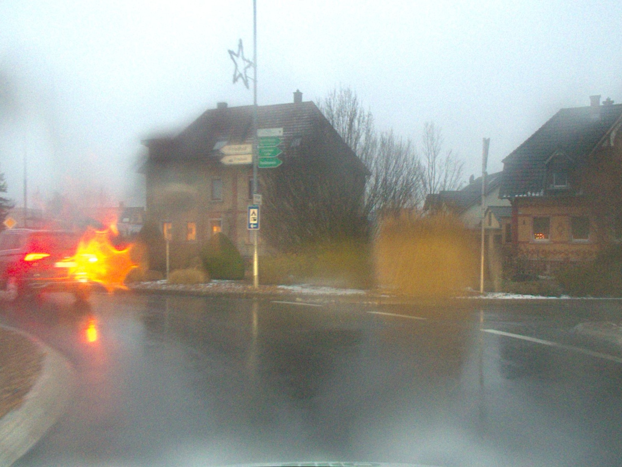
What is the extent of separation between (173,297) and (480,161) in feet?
29.5

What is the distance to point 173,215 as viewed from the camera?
21.8 m

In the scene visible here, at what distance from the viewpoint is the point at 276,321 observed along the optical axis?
1978 centimetres

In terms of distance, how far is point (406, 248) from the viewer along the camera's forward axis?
635 inches

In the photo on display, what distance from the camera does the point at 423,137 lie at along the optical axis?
26.0 m

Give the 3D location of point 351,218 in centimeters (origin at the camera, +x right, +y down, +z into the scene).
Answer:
(149, -52, 2300)

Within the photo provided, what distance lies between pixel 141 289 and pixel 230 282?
3.36m

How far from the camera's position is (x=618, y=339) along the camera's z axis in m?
9.78

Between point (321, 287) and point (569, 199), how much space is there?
23.9 m

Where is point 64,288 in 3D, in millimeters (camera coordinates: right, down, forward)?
(-5431, 1148, 13729)

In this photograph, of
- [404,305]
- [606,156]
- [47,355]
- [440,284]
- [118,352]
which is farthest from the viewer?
[606,156]

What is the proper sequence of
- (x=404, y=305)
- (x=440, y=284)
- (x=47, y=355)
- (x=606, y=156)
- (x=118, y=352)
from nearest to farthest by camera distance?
(x=47, y=355), (x=118, y=352), (x=404, y=305), (x=440, y=284), (x=606, y=156)

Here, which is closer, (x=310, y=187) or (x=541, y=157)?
(x=310, y=187)

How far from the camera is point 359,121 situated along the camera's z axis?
24.4 m

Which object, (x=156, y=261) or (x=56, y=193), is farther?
(x=56, y=193)

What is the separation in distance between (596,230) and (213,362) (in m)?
18.9

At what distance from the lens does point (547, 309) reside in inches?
623

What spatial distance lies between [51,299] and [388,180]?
14.0 m

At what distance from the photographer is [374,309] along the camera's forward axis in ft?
50.2

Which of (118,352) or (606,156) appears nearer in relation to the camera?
(118,352)

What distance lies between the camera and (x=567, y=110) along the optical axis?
40.7m

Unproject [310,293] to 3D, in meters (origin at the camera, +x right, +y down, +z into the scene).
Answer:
(-0.03, 1.46, 15.97)

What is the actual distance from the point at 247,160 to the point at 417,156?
8.75 meters
